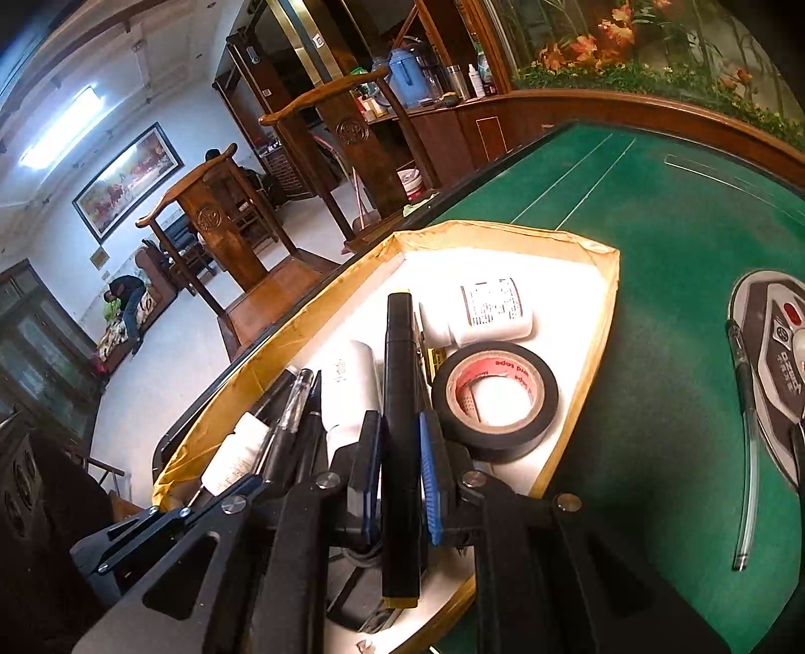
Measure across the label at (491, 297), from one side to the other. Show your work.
True size ~ 2.2 cm
Edge pixels: (489, 281), (495, 321)
Size in the image = sqrt((495 - 489)**2 + (321 - 281)**2) = 40 px
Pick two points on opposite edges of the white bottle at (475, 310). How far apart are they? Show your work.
True size ~ 3.2 cm
Edge pixels: (471, 283), (480, 340)
Size in the image = sqrt((480 - 471)**2 + (340 - 283)**2) = 58 px
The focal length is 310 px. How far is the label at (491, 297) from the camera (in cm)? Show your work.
Distance from the camera = focal length * true size / size in the image = 310 * 2.2 / 40 = 17.1 cm
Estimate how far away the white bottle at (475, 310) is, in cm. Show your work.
Distance from the camera = focal length * true size / size in the image = 310 * 3.2 / 58 = 17.1 cm
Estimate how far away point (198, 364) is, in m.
1.994
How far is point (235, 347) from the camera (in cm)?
82.0
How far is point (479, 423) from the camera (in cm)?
12.7
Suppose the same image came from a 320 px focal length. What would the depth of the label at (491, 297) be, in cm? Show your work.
Distance from the camera = focal length * true size / size in the image = 320 * 2.2 / 40 = 17.6 cm
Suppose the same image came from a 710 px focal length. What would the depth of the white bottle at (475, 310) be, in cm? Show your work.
Distance from the camera = focal length * true size / size in the image = 710 * 3.2 / 58 = 39.2 cm
